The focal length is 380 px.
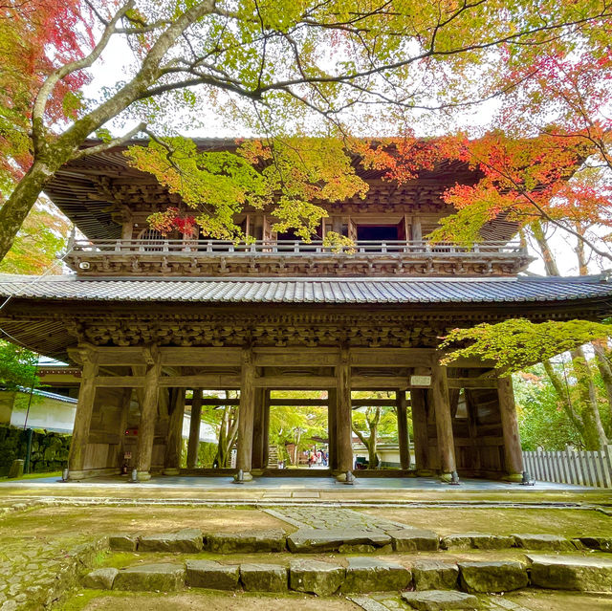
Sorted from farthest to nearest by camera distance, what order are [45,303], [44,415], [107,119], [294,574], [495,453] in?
[44,415] > [495,453] > [45,303] > [107,119] > [294,574]

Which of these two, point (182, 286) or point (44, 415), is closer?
point (182, 286)

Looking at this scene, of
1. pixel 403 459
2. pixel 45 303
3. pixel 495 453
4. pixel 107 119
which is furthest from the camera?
pixel 403 459

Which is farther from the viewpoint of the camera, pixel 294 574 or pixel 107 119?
pixel 107 119

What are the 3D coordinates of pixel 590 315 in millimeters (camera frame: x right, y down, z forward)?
(6411, 215, 8562)

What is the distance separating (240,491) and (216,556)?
133 inches

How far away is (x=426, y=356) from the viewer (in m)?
9.52

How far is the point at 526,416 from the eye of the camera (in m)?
17.9

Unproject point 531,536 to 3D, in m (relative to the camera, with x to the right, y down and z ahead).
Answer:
(2.70, 2.77, 4.55)

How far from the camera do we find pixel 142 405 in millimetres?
9156

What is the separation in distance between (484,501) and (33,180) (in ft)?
27.8

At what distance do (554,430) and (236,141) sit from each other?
16.4 metres

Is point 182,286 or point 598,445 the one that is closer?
point 182,286

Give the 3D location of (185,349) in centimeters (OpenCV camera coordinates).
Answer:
(-303, 111, 960)

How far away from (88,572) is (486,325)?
666cm

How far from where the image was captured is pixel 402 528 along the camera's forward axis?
16.2 feet

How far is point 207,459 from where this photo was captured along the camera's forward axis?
68.2 ft

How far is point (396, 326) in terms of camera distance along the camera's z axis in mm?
9055

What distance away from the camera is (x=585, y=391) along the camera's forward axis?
44.1ft

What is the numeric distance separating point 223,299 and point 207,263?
3.70 meters

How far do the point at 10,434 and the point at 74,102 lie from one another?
467 inches

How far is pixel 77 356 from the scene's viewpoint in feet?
31.4

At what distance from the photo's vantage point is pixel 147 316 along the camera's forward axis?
8.70 m
